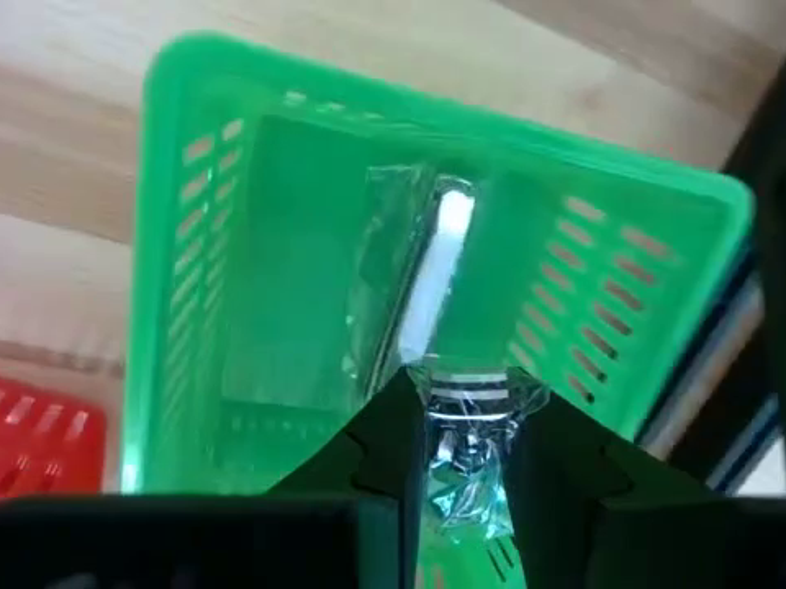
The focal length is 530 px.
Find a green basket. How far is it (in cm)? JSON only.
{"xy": [248, 246], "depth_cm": 13.7}
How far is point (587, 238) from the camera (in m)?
0.14
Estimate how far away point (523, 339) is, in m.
0.17
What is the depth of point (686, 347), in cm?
17.6
